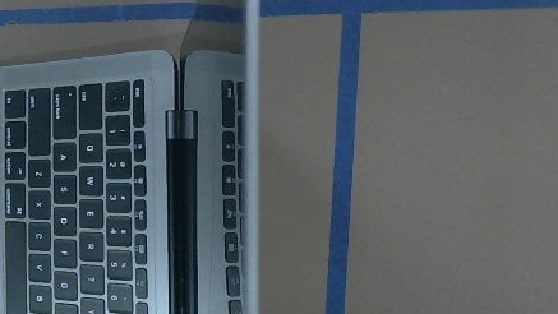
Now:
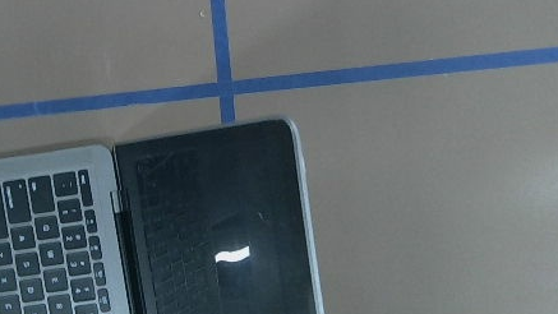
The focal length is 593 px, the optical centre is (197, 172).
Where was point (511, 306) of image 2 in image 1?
out of view
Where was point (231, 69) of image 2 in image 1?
out of view
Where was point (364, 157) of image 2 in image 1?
[539, 115]
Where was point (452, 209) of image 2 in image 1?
out of view
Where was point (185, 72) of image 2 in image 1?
out of view
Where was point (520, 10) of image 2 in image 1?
out of view
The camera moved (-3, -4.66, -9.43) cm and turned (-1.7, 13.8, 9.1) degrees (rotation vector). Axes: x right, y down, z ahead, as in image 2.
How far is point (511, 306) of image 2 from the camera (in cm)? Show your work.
In image 1: out of view, so can't triangulate
Depth by eye ≈ 40.8 cm
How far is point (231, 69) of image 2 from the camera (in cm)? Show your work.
In image 1: out of view, so can't triangulate
Depth by eye ≈ 41.4 cm
